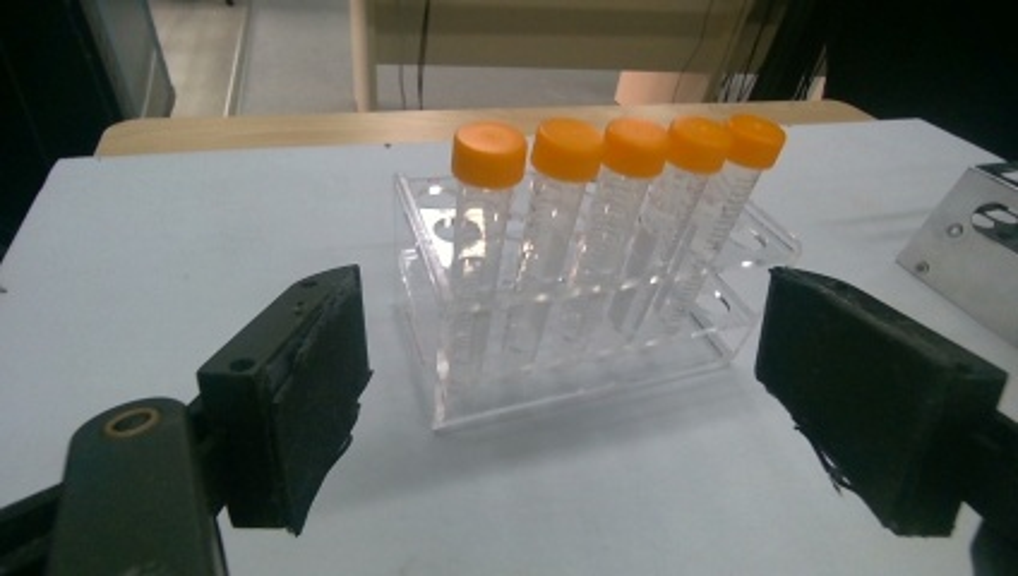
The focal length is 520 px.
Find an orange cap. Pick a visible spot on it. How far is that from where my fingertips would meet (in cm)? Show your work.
Where the fingertips would meet: pixel (554, 297), depth ≈ 11.2 cm
Orange cap: pixel (488, 142), depth ≈ 14.3 cm
Forward = object depth - fingertip depth = 14.3 - 11.2 = 3.1 cm
Right of the fingertips ≈ -1.5 cm
Down from the fingertips ≈ -4.2 cm
Straight-line distance = √(forward² + right² + down²) = √(3.1² + (-1.5)² + (-4.2)²) = 5.4 cm
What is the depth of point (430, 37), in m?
1.450
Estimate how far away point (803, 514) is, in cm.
20.4
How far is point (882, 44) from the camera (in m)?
1.212
